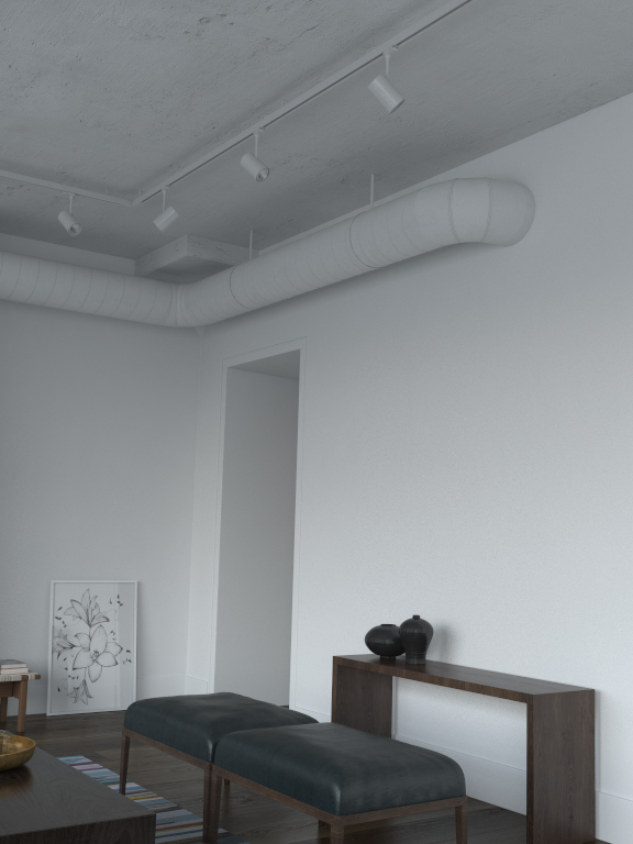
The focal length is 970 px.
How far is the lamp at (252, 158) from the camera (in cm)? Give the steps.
Opposite edges: (254, 132), (262, 181)
True size ≈ 23.7 cm
Size in pixels = √((262 − 254)² + (181 − 132)²) = 50 px
Depth = focal length × true size ÷ size in pixels = 970 × 23.7 ÷ 50 = 459.8 cm
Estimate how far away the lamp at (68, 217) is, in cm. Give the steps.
Opposite edges: (69, 193), (78, 235)
True size ≈ 24.4 cm
Size in pixels = √((78 − 69)² + (235 − 193)²) = 43 px
Depth = focal length × true size ÷ size in pixels = 970 × 24.4 ÷ 43 = 550.4 cm
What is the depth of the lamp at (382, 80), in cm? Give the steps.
Opposite edges: (384, 52), (397, 108)
True size ≈ 22.7 cm
Size in pixels = √((397 − 384)² + (108 − 52)²) = 57 px
Depth = focal length × true size ÷ size in pixels = 970 × 22.7 ÷ 57 = 386.3 cm
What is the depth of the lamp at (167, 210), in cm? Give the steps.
Opposite edges: (167, 189), (156, 228)
True size ≈ 22.6 cm
Size in pixels = √((167 − 156)² + (228 − 189)²) = 41 px
Depth = focal length × true size ÷ size in pixels = 970 × 22.6 ÷ 41 = 534.7 cm
